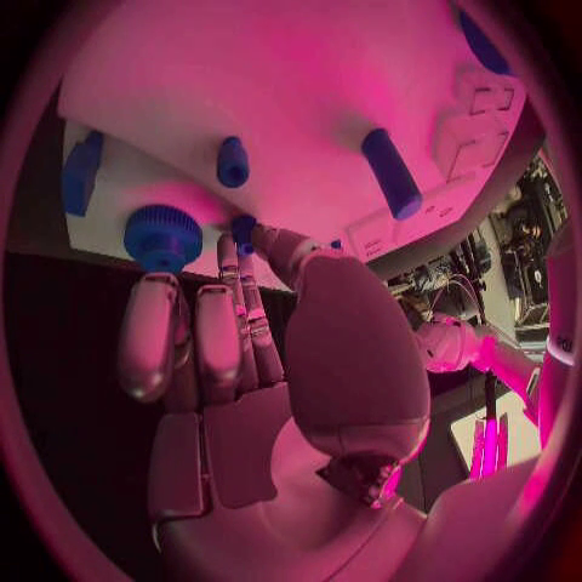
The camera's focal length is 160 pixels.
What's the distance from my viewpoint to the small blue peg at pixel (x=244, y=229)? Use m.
0.107 m
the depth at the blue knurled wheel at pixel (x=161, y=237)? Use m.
0.083 m
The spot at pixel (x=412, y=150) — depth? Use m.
0.074 m
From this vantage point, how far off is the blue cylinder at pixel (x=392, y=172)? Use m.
0.056 m
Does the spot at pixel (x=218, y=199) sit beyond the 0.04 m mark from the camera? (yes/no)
yes
